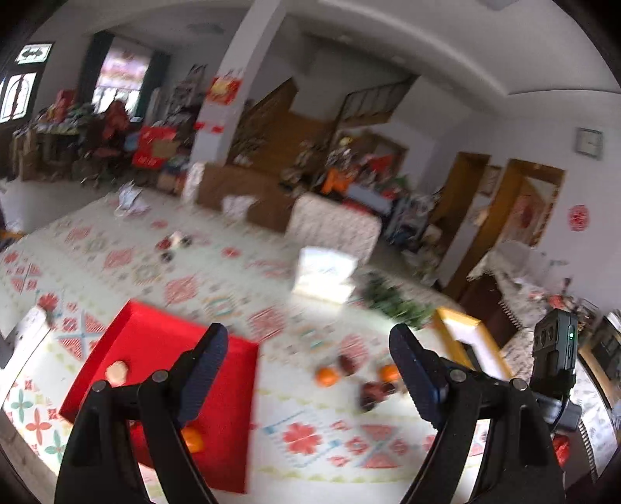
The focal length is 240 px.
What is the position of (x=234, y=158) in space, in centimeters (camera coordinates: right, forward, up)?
(-106.6, 304.3, 146.3)

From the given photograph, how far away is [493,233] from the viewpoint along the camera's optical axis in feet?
7.626

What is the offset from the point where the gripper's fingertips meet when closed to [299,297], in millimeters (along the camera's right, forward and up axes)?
(-22, 411, -47)

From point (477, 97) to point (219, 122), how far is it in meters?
3.339

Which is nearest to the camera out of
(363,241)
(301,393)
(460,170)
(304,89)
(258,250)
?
(301,393)

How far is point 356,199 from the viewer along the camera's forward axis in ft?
9.402

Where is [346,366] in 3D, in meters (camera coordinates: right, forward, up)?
(0.062, 0.377, -0.179)

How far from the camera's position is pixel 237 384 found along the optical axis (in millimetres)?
296

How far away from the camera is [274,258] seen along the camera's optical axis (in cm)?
65.7

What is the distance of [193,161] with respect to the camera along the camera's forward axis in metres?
2.279

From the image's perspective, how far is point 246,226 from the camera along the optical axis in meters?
0.773

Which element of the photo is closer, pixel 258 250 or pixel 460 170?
pixel 258 250

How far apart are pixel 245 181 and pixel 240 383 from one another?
82.3cm

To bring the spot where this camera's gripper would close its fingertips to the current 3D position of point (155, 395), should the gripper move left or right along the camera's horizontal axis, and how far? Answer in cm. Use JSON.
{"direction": "left", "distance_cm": 5.2}

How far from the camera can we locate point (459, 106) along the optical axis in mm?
2866

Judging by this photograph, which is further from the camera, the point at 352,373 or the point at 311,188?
the point at 311,188

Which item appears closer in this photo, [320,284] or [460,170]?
[320,284]

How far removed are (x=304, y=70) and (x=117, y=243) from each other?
496.1 centimetres

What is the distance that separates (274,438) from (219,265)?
395 millimetres

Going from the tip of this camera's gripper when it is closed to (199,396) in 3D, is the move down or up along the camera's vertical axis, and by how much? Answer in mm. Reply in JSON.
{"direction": "down", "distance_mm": 19}

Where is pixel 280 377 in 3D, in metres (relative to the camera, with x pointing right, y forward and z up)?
(-0.046, 0.338, -0.180)

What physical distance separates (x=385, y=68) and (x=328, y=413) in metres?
5.343

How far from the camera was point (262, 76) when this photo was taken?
12.011 feet

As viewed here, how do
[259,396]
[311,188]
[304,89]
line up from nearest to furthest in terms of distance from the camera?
[259,396] → [311,188] → [304,89]

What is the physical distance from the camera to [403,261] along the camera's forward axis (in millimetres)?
3335

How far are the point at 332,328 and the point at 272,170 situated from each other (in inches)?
127.64

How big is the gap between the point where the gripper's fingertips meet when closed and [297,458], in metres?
0.236
